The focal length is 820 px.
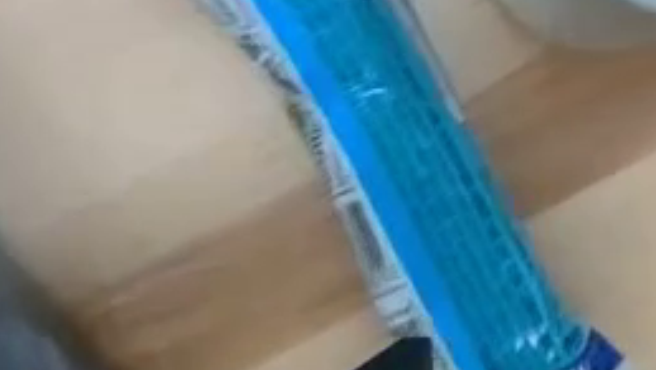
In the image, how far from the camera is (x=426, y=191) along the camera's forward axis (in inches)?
5.90

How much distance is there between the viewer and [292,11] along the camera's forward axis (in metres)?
0.151

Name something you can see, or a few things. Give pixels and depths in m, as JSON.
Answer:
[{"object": "blue granola bar", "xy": [348, 102], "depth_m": 0.150}]

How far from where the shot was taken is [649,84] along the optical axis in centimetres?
16.2

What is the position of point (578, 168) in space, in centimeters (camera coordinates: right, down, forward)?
(5.2, -0.4, 16.4)

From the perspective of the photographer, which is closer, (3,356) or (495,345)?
(495,345)

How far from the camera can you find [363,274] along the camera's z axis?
0.557 feet

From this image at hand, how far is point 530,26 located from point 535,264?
0.049 m

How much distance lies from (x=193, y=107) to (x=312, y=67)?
0.108 feet

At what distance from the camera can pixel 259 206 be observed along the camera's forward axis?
172 millimetres

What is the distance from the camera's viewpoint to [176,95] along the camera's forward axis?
0.568ft

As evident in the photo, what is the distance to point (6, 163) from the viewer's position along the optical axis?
17.8 centimetres

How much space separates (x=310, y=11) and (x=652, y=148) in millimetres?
74

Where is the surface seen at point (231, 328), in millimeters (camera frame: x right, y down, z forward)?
(-19, 29, 174)

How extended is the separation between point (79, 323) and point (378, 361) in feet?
0.323

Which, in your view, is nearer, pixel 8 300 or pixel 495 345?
pixel 495 345

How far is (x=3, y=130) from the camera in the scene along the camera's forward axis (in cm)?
17.7
